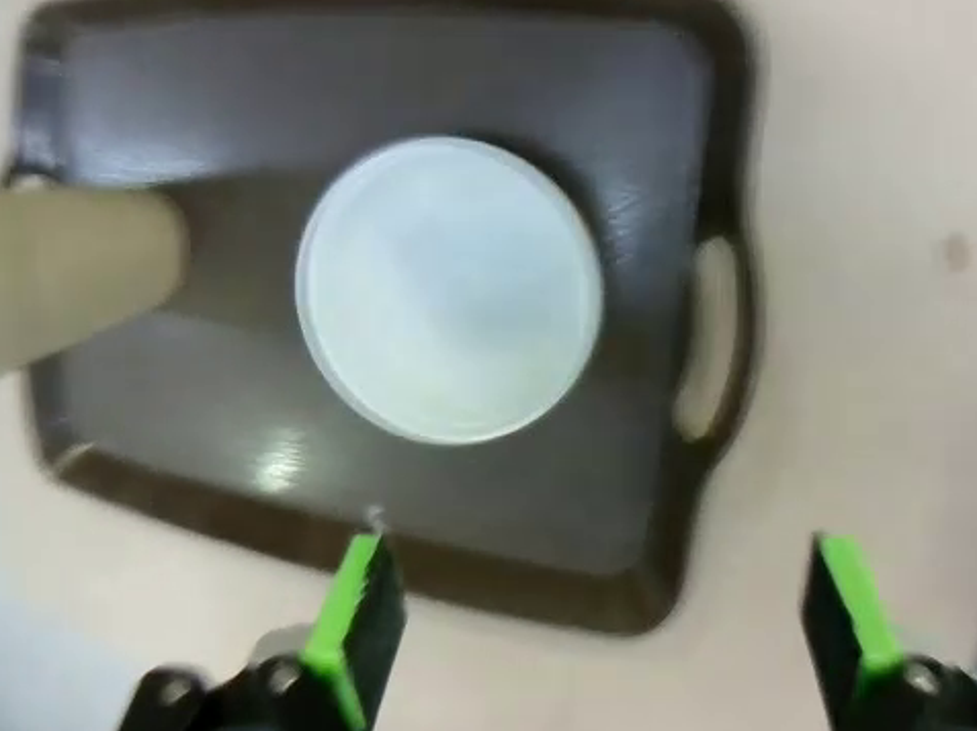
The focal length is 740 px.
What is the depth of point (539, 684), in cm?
37.6
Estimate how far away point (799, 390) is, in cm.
31.4
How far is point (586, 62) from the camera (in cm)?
29.2
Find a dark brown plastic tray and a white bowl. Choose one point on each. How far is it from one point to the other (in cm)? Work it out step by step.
Dark brown plastic tray: at (230, 93), depth: about 31.7 cm
White bowl: at (449, 271), depth: about 29.9 cm
Difference across the image: about 15.0 cm
Depth difference = 31.7 - 29.9 = 1.8 cm
Distance = sqrt(difference across the image^2 + depth difference^2) = sqrt(15.0^2 + 1.8^2) = 15.1 cm
